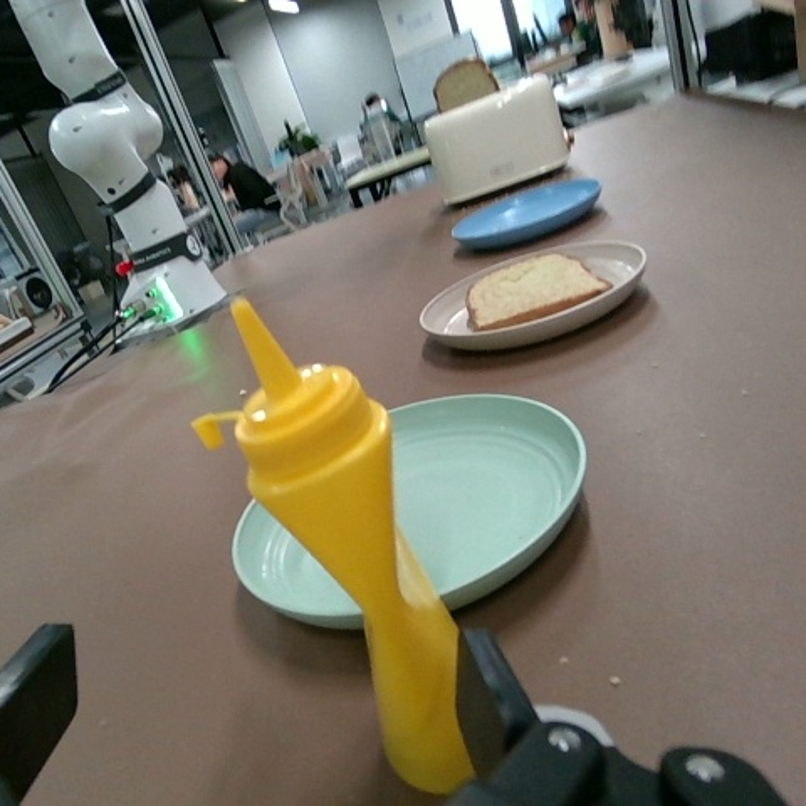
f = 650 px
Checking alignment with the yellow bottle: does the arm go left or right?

right

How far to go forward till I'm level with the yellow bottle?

1.0 centimeters

